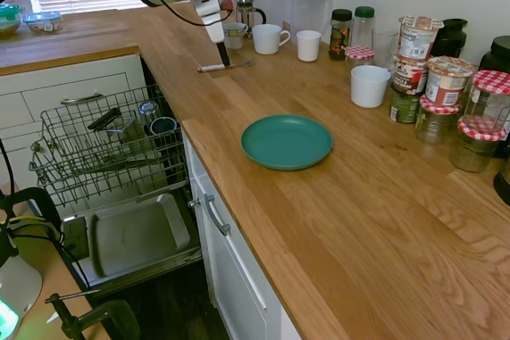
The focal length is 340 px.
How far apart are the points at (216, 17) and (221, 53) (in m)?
0.12
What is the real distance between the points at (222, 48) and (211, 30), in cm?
8.6
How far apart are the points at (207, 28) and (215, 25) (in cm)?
2.3
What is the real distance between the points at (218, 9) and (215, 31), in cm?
5.8
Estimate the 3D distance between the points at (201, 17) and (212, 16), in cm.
3.0
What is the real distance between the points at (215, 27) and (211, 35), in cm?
2.5
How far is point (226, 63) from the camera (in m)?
1.05
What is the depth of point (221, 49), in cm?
101.0
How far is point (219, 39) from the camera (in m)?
0.95
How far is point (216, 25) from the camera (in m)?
0.93
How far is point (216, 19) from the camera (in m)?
0.92
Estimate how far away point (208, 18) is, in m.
0.92
